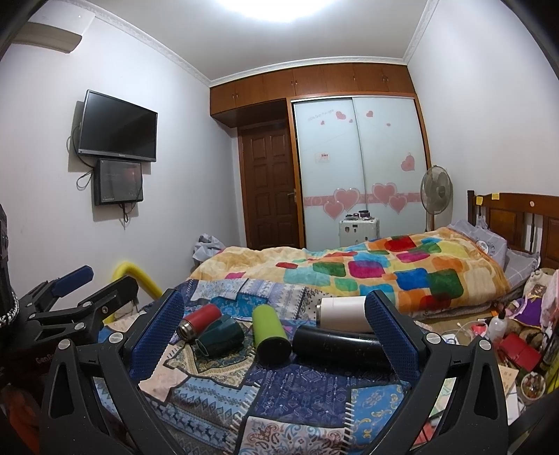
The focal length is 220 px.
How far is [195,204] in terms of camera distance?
84.76 inches

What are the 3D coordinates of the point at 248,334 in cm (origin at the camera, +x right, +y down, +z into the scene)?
(-5.9, 23.8, 46.6)

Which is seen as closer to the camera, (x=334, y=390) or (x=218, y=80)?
(x=334, y=390)

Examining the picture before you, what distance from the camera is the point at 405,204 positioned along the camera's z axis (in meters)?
2.013

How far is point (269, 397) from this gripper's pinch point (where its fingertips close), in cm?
26.2

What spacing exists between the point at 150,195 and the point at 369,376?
177.9 centimetres

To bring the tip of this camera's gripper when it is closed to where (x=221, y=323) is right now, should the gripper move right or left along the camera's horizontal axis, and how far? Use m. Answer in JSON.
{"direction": "left", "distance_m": 0.108}

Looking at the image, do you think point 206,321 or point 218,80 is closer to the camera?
point 206,321

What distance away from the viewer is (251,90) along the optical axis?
2.244 metres

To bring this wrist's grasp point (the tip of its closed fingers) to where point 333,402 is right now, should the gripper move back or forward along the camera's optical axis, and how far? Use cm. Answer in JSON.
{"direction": "forward", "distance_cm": 11.2}

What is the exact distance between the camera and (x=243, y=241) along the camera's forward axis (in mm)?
3241

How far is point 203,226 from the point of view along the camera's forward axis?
2.292 metres

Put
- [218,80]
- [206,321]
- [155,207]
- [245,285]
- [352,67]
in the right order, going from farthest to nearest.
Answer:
1. [218,80]
2. [352,67]
3. [155,207]
4. [245,285]
5. [206,321]

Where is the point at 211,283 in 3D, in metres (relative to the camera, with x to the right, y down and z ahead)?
(-0.272, 0.226, 0.906)

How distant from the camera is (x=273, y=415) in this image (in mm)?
224

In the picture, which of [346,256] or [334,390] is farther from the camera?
[346,256]

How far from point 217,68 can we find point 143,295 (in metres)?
2.570

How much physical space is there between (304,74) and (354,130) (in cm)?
91.4

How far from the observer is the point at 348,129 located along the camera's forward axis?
6.822 ft

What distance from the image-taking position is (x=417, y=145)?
1.868m

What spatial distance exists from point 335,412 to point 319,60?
2.920 metres

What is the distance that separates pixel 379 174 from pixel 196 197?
6.469ft

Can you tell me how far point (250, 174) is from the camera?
10.096ft

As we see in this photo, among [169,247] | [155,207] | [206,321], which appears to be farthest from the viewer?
[169,247]

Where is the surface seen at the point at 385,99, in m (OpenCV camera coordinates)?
(1.270, -1.505, 1.876)

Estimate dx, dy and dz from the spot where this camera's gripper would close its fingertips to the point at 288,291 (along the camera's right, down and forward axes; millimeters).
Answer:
(53, 171, 616)

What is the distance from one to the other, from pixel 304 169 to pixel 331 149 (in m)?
0.376
